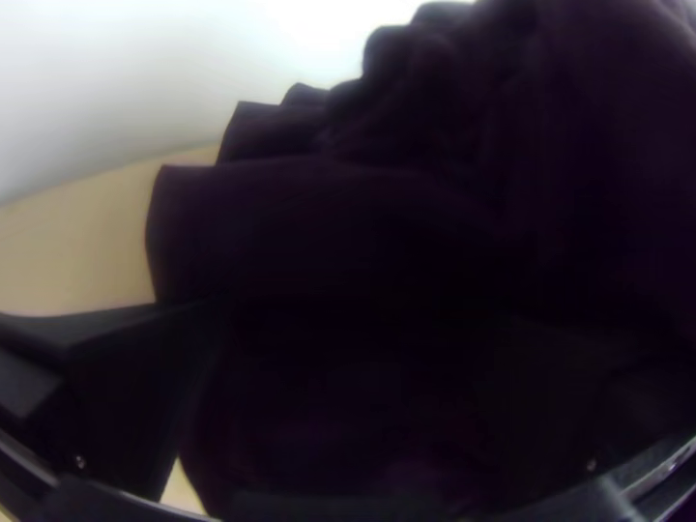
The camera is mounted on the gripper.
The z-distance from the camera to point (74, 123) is 28.8 cm.
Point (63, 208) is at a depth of 23.4 cm.
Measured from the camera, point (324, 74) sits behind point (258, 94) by 13.1 cm.
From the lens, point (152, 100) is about 28.6 cm away.
